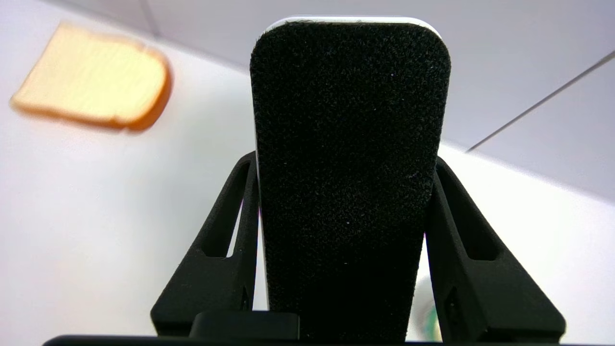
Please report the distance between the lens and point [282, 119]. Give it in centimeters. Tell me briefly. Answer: From the lens, point [282, 119] is about 9.0 centimeters away.
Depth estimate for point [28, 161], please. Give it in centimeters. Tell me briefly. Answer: The depth of point [28, 161] is 31.4 centimeters.
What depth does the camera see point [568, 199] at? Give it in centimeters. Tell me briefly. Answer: The camera sees point [568, 199] at a depth of 39.7 centimeters.
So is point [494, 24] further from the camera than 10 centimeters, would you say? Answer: Yes.
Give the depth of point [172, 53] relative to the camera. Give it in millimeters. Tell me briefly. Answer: Measured from the camera, point [172, 53] is 387 millimeters away.
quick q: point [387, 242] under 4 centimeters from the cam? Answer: No.
